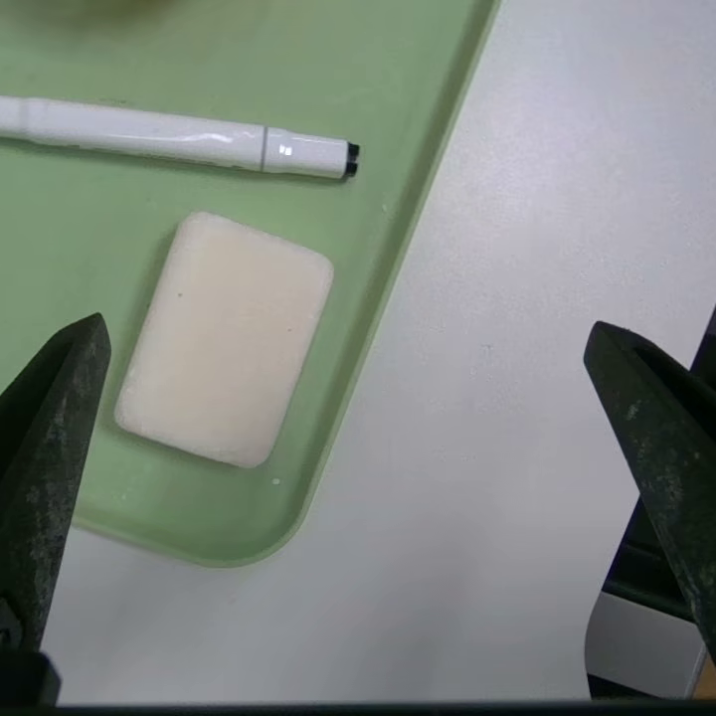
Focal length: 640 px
How wide is the white soap bar from the gripper's point of view (cm)? Answer in JSON.
Answer: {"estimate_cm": 5.8}
how long the white soap bar in real life
(Unit: cm) Answer in JSON.
Answer: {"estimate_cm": 8.4}
